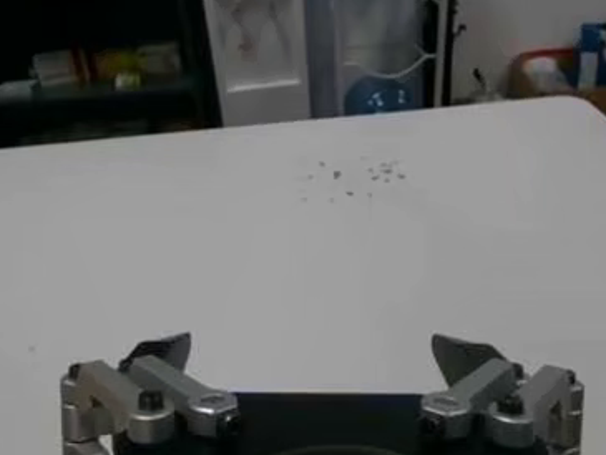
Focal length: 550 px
Give me the depth of the point at <462, 188>.
(A) 55.4 cm
(B) 26.8 cm
(C) 13.0 cm
(D) 114.3 cm
=> (A)
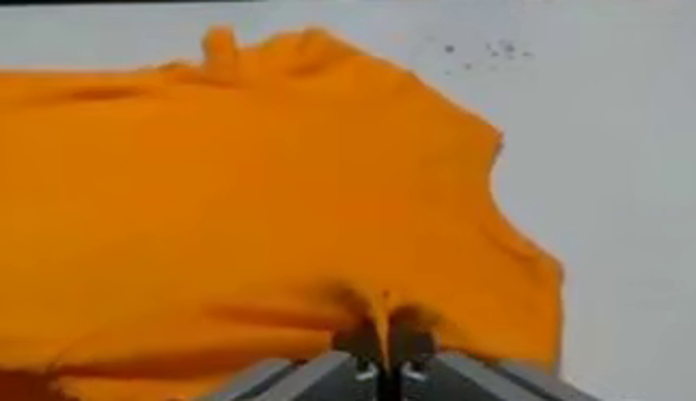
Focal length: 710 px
Give me the depth of the point at <585, 108>.
(A) 37.7 cm
(B) 54.3 cm
=> (B)
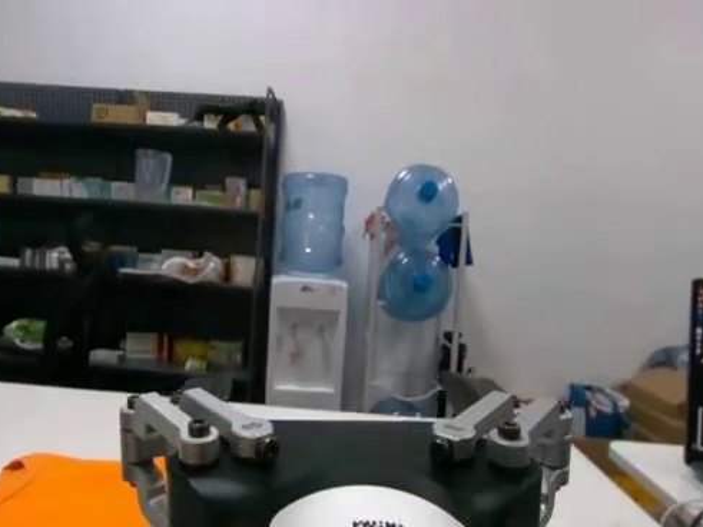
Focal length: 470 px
Give me the depth of the orange fabric at pixel <39, 493>.
(A) 74.3 cm
(B) 28.4 cm
(C) 45.9 cm
=> (C)
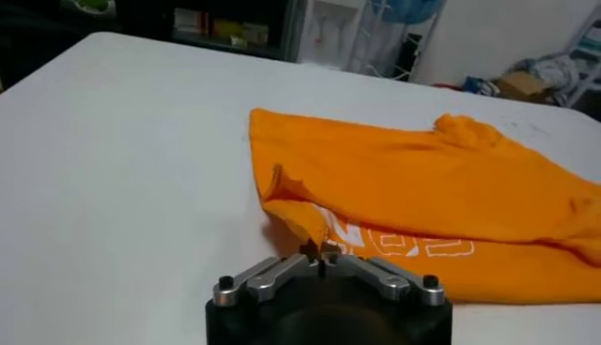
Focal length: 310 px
Give me the depth of the fabric at pixel <394, 211>.
(A) 146.5 cm
(B) 54.8 cm
(C) 33.5 cm
(D) 89.6 cm
=> (C)
